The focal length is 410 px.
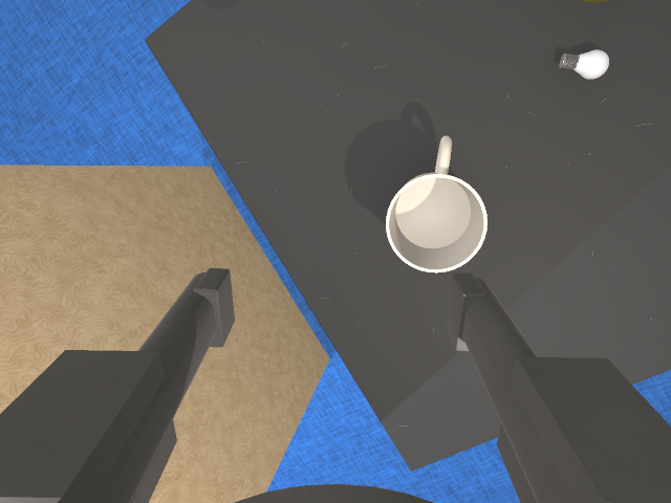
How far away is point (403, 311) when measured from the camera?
0.505 metres

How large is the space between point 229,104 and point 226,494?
1.939ft

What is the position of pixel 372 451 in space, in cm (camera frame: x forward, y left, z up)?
(127.4, -11.9, -62.5)

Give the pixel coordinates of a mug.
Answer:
(436, 219)

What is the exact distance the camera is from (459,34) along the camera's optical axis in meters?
0.431

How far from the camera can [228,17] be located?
18.80 inches

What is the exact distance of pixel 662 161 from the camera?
41.5 centimetres

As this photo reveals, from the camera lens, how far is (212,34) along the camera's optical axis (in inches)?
19.10

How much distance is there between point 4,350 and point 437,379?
20.44 inches

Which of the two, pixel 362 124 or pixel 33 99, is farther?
pixel 33 99

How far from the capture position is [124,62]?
1186 mm

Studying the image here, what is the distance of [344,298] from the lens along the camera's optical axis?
51.7 cm

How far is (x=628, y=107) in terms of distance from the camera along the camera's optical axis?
0.411 metres

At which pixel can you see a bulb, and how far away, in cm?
[586,63], 39.2 cm

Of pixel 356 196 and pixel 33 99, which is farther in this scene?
pixel 33 99

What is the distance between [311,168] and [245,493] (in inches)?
22.06

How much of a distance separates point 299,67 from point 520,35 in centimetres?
24.1

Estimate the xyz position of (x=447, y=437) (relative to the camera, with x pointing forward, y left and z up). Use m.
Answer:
(0.527, -0.147, -0.242)
